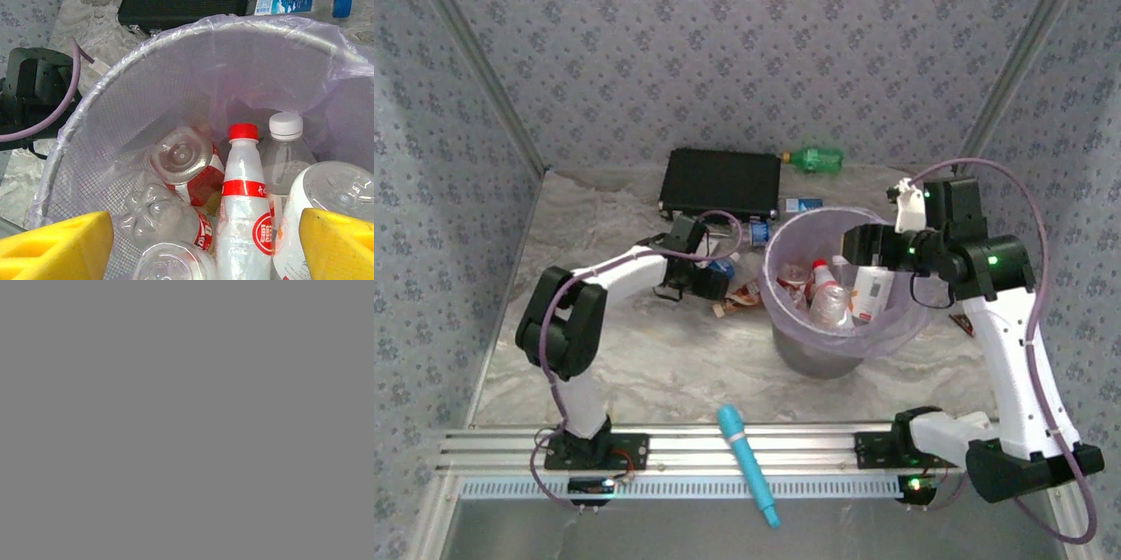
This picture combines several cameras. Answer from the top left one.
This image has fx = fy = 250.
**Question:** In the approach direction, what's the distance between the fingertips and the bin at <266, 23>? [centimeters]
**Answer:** 8.7 cm

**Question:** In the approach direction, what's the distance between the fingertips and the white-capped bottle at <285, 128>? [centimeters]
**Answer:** 12.5 cm

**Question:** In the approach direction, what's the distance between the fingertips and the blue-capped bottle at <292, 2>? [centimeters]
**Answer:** 36.8 cm

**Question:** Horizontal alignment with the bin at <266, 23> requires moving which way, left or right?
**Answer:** Right

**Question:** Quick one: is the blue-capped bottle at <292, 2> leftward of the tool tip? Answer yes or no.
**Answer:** No

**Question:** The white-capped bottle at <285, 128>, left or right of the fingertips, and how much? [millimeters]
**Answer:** Right 71 mm

